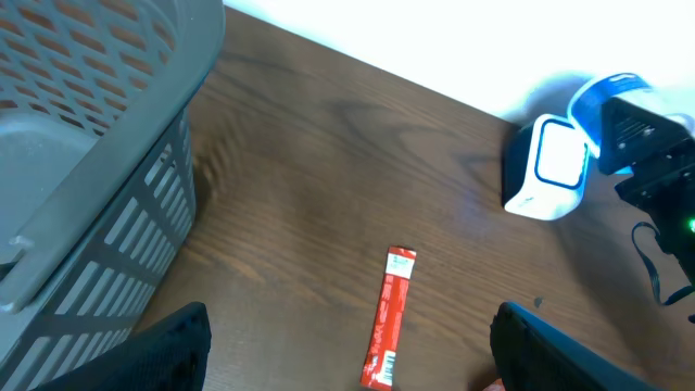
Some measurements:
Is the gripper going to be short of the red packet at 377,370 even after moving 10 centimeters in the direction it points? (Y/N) Y
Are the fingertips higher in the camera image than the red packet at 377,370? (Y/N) Y
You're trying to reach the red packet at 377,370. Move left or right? right
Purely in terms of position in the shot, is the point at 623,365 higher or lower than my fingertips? lower
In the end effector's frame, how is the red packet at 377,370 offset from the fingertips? 3.0 centimeters to the right, 26.5 centimeters down, 18.7 centimeters forward
